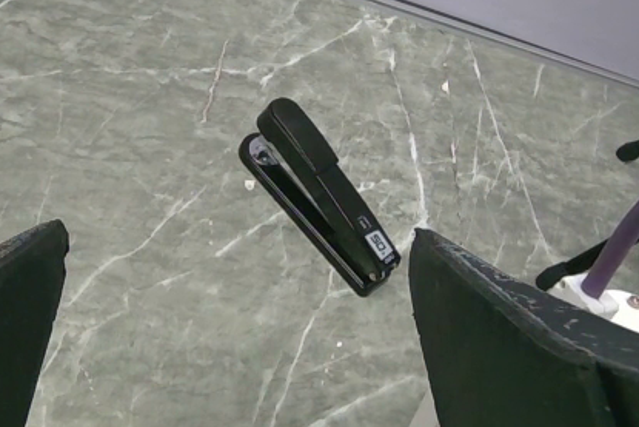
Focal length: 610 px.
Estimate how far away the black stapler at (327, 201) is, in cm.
43.4
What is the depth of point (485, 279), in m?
0.11
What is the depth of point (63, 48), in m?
0.49
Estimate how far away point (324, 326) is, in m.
0.41
